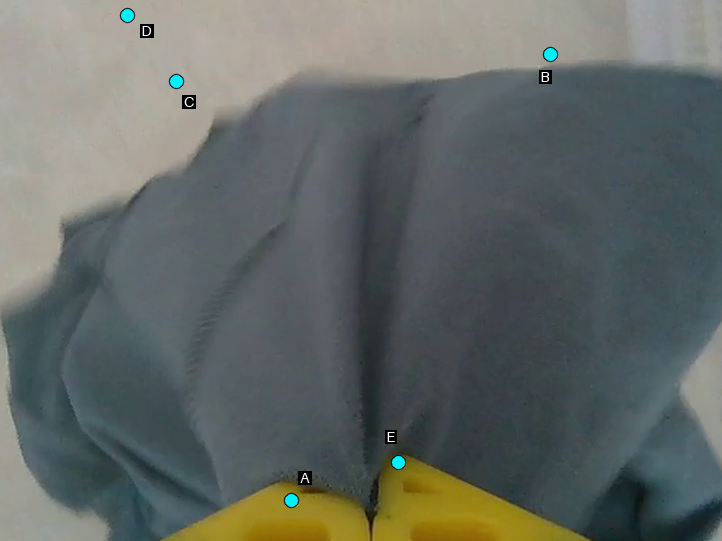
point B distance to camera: 33.2 centimetres
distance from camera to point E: 8.6 centimetres
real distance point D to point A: 43.7 centimetres
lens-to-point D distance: 41.9 centimetres
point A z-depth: 7.6 centimetres
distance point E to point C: 37.1 centimetres
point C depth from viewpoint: 39.3 centimetres
